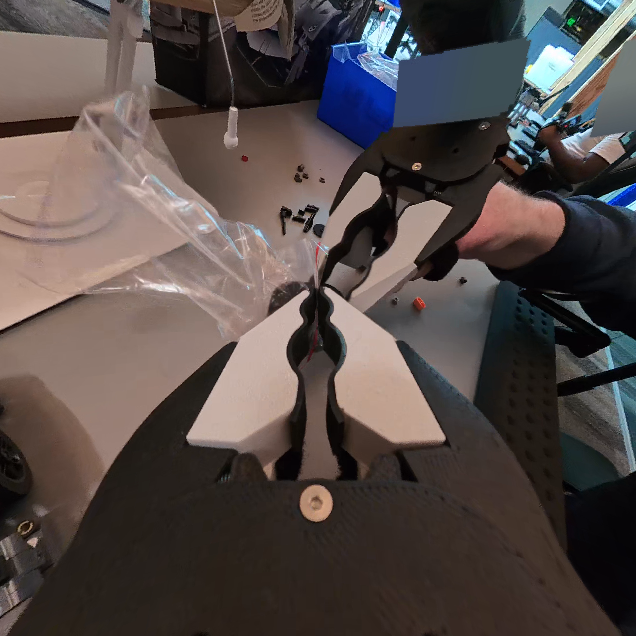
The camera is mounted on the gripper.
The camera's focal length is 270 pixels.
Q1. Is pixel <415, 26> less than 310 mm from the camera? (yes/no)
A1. yes

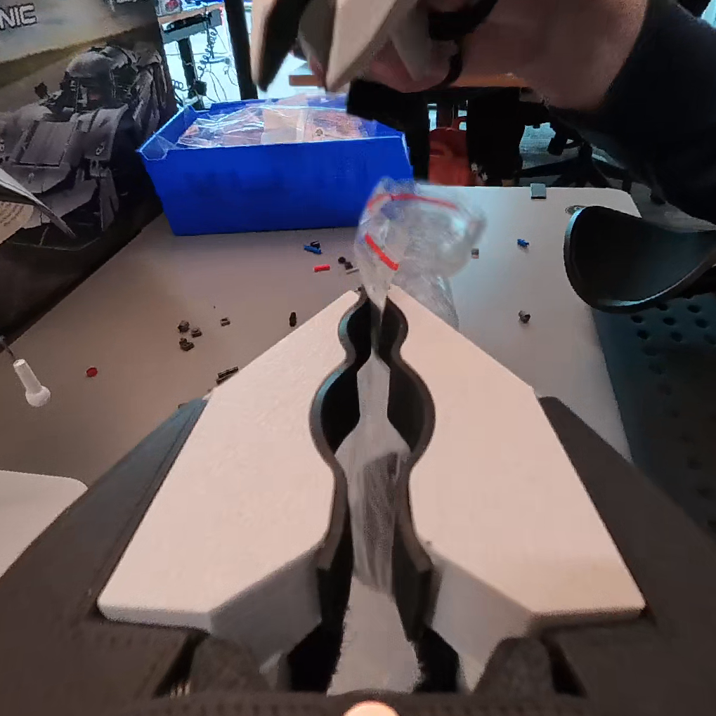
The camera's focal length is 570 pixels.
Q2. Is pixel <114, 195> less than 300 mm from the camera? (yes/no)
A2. no

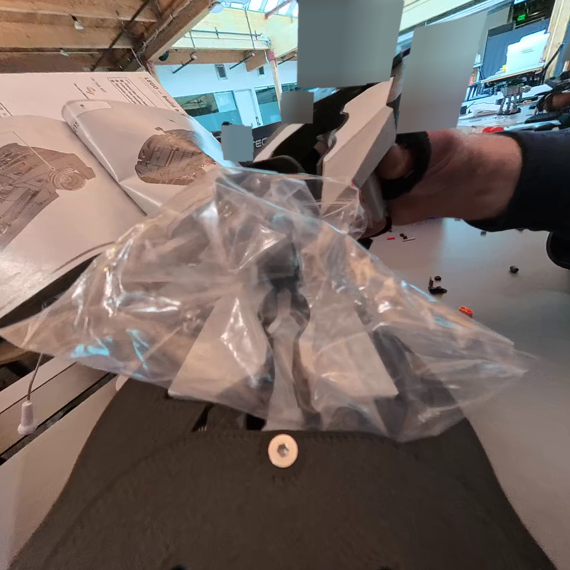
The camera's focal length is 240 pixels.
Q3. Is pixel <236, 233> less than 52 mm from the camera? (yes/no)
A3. no

